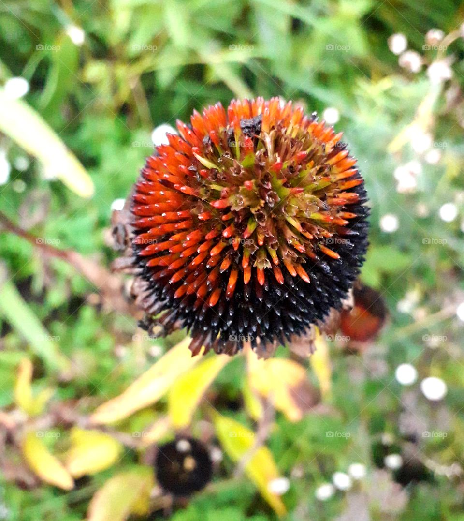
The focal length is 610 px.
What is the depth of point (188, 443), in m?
0.127
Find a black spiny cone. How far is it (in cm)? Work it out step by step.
Position in the image: (247, 225)
Opposite edges: (190, 348), (313, 116)
Size in the image = √((313 − 190)² + (348 − 116)²) = 263 px
Actual size ≈ 3.7 cm
Depth = focal length × actual size / size in the image = 610 × 3.7 / 263 = 8.6 cm
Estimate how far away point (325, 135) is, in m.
0.089
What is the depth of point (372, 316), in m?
0.115
